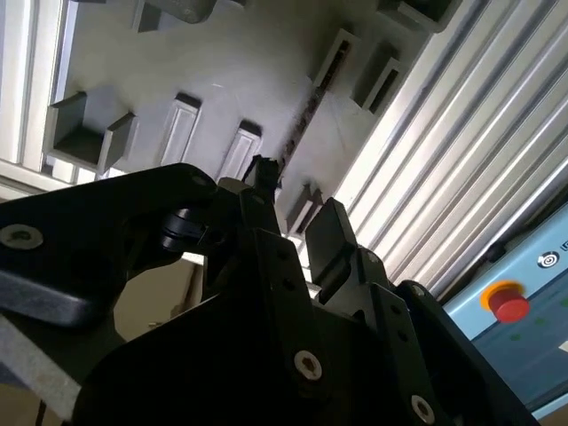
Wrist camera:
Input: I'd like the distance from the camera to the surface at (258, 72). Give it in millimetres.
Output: It's about 237 mm away.
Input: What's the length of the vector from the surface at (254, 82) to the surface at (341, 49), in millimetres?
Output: Just about 62 mm.
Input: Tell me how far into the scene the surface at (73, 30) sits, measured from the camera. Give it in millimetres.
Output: 225 mm or so.
